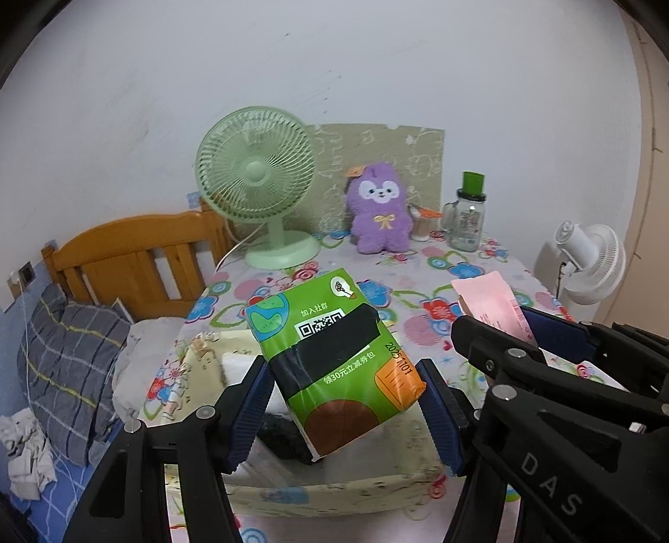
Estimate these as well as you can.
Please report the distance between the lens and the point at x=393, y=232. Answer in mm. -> 563
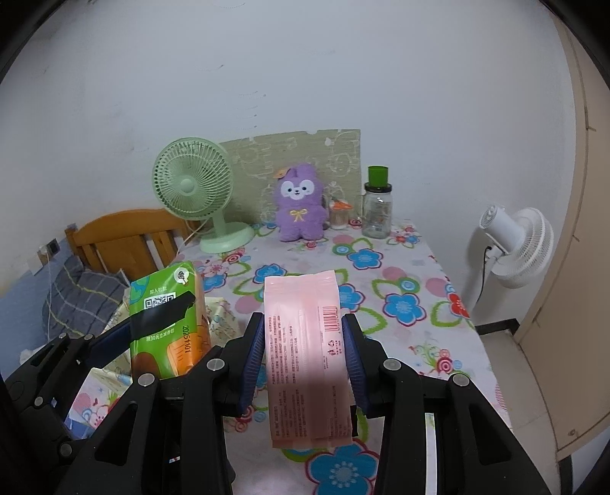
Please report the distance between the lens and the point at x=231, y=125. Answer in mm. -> 598
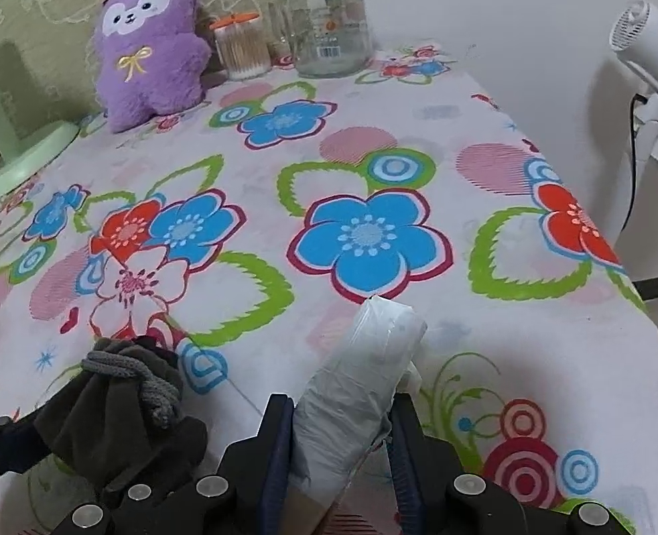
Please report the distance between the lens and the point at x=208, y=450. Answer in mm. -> 138
